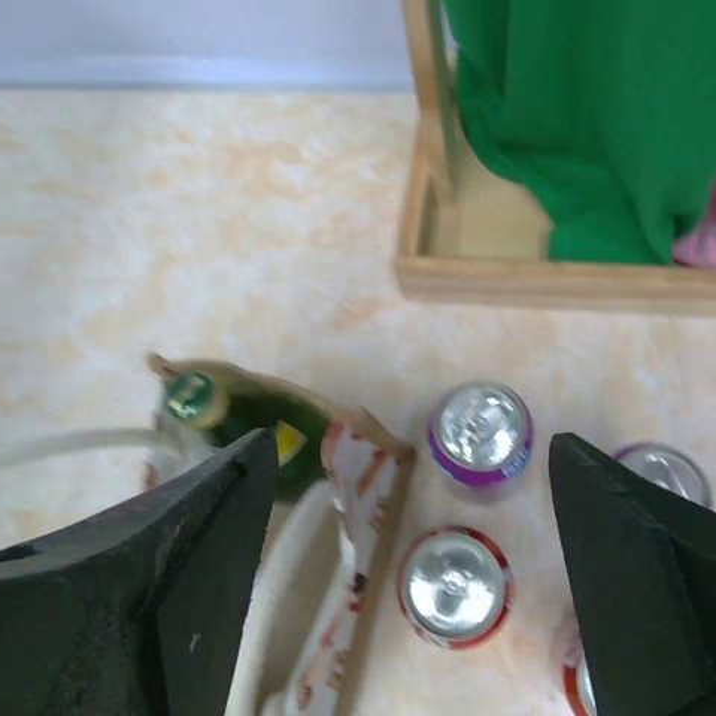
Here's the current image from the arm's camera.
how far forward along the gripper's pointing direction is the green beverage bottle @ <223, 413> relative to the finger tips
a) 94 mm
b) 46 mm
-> a)
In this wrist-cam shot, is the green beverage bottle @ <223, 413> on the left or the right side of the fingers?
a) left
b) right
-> a)
